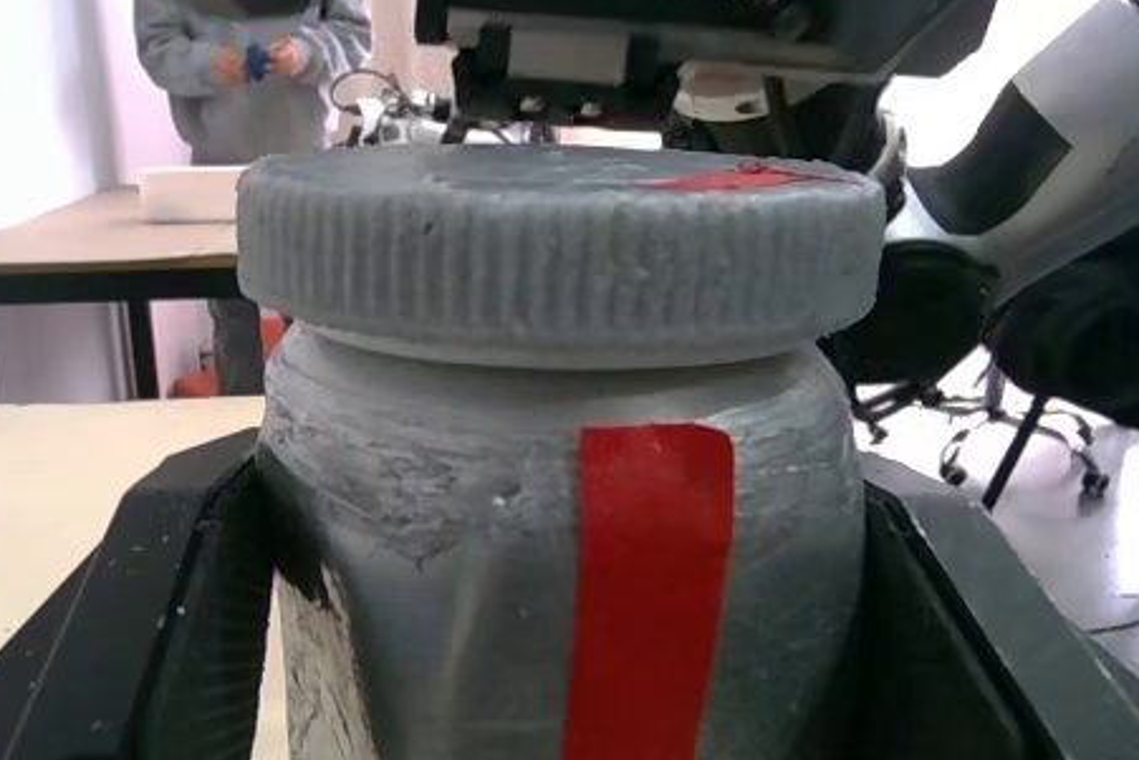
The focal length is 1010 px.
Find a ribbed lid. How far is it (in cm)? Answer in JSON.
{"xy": [572, 258], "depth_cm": 6.4}
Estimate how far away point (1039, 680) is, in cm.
6.2
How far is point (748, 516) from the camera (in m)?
0.07
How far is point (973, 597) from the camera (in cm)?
6.9
